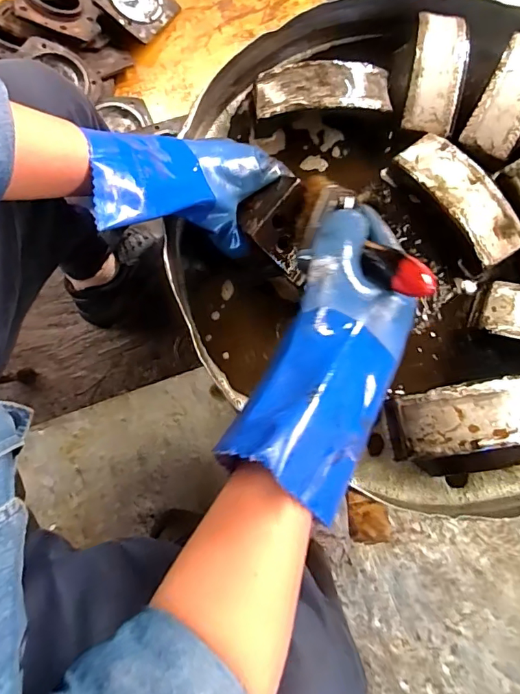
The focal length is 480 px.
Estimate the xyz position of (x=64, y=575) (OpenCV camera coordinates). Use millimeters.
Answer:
(-153, 169, 406)

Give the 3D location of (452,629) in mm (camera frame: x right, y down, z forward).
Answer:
(288, 409, 822)

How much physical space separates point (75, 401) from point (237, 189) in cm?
56.0

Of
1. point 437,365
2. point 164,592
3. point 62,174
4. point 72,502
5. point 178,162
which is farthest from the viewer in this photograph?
point 72,502

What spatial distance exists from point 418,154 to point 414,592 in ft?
2.173

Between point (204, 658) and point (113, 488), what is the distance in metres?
0.605

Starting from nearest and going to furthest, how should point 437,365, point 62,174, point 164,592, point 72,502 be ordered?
point 164,592, point 62,174, point 437,365, point 72,502

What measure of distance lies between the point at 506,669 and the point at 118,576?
690mm

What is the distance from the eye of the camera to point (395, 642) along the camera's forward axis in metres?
0.823

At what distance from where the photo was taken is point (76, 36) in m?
0.870

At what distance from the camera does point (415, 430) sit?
483 mm

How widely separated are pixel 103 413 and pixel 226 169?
0.548 m

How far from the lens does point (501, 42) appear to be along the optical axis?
1.776ft

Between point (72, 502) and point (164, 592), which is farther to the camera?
point (72, 502)

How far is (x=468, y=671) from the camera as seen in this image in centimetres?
81.4

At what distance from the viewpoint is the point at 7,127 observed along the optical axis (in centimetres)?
30.0

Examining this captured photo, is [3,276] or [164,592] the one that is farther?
[3,276]

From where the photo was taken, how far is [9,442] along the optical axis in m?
0.377

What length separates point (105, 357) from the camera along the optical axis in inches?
34.35

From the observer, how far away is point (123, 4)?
96.2cm

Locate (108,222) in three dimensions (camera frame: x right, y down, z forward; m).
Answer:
(-0.127, -0.106, 0.381)

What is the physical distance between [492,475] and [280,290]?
294mm
